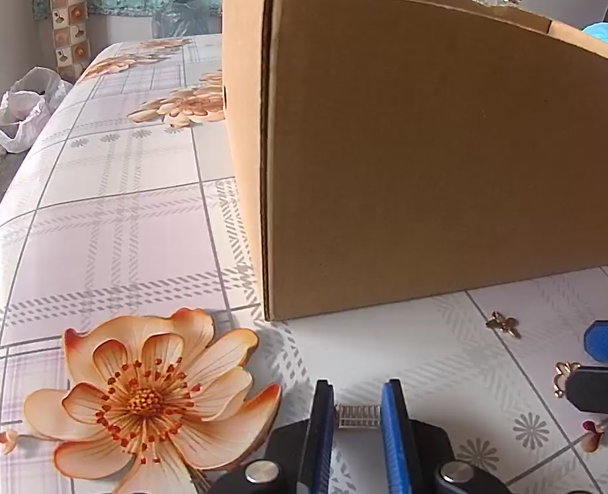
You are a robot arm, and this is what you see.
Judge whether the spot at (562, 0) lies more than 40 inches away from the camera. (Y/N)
Y.
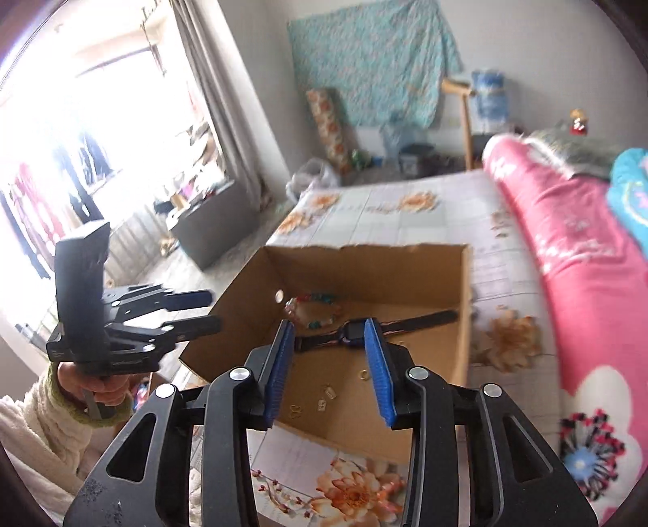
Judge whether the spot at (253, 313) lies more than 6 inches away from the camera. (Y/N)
Y.
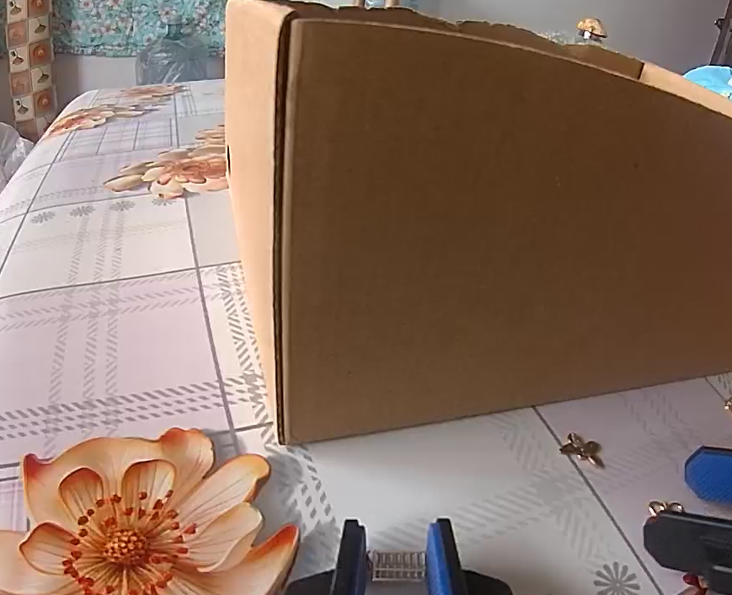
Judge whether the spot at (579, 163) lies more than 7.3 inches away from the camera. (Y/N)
N.
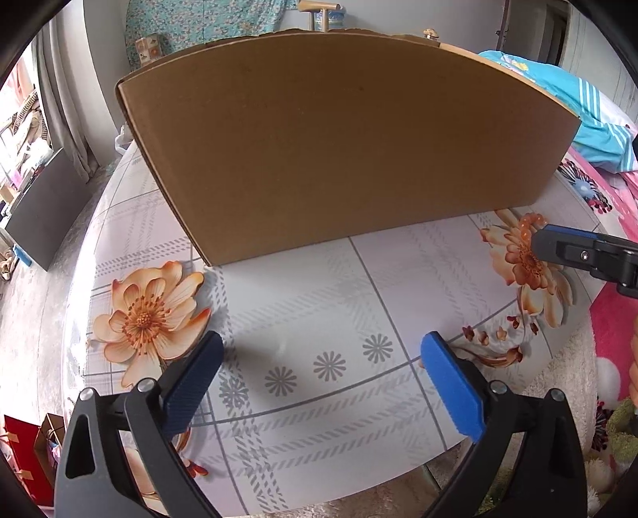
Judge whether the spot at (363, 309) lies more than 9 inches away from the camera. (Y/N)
N.
